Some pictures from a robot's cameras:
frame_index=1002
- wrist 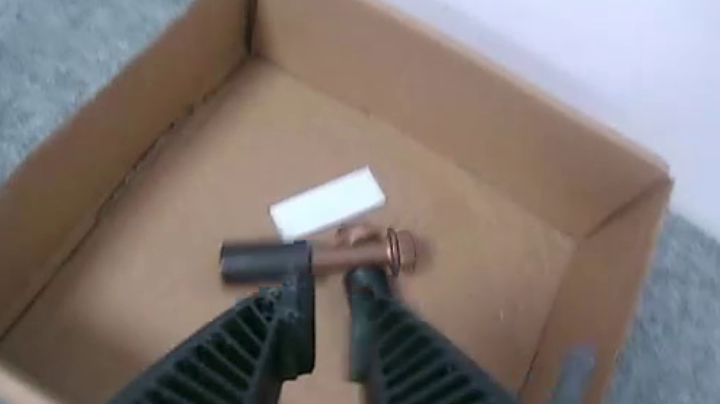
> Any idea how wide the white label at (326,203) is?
Maybe 2.0 centimeters.
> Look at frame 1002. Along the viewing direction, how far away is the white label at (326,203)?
Estimated at 28.5 centimeters.
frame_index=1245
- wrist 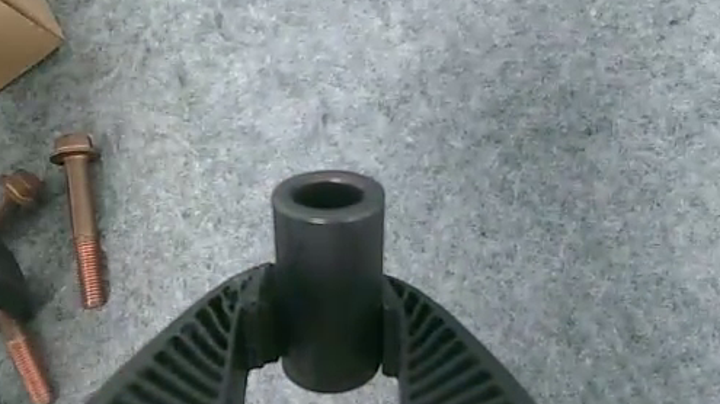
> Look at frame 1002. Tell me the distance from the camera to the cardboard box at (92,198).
It's about 25.1 centimeters away.
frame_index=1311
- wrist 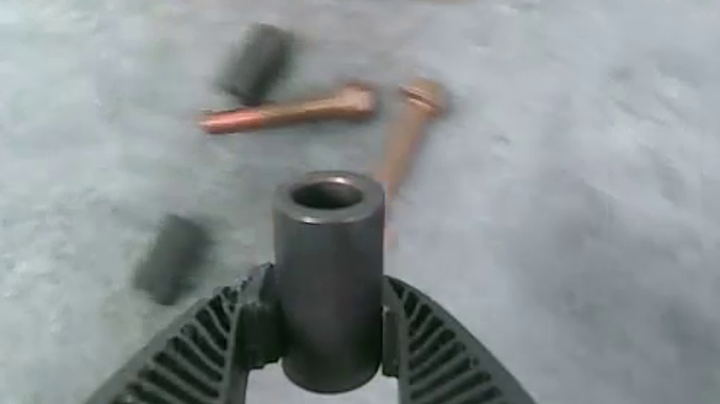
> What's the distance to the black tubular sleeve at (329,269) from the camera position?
Close to 11.4 centimeters.
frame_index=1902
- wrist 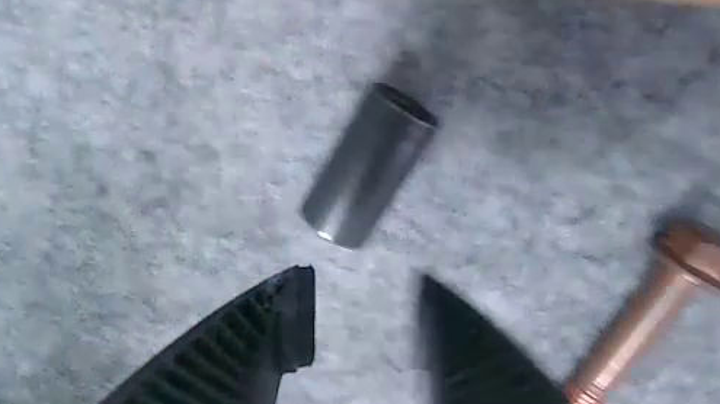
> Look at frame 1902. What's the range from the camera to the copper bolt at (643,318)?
The camera is 15.3 centimeters from the copper bolt at (643,318).
